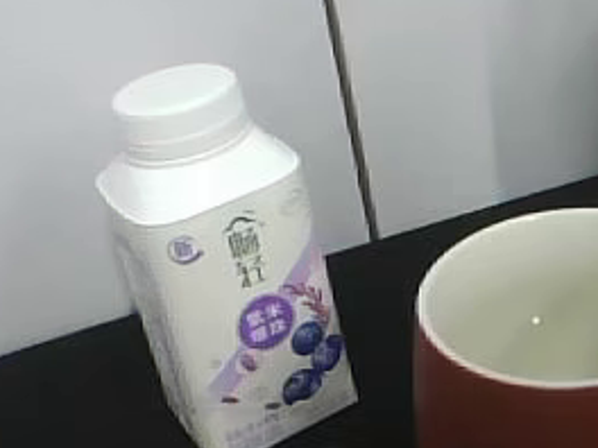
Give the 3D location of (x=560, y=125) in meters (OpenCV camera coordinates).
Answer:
(0.110, -0.041, 0.463)

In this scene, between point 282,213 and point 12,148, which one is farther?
point 12,148

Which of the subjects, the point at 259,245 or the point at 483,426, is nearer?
the point at 483,426

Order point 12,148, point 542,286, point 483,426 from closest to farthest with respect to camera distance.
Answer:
point 483,426 < point 542,286 < point 12,148

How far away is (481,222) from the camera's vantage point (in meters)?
0.461

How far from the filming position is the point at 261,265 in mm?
338

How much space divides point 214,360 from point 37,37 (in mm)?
136

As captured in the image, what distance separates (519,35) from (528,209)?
7.2 centimetres

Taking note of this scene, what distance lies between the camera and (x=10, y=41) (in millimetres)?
395

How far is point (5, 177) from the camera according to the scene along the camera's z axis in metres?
0.413

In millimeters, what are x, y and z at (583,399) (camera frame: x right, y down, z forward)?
(62, 38, 239)

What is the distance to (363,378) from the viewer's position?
38.3 cm

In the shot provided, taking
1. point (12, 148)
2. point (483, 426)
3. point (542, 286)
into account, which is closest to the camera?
point (483, 426)

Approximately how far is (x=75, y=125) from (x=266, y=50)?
75mm

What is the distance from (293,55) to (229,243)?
117 mm

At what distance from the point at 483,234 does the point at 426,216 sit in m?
0.169

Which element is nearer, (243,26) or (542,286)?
(542,286)

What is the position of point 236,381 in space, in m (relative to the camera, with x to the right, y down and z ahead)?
(-0.019, 0.049, 0.348)

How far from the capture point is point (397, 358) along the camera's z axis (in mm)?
389

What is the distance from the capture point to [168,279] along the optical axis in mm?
331

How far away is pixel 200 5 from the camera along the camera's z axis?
1.335 ft

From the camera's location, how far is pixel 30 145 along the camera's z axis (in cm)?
41.0

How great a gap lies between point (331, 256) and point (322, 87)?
0.234ft
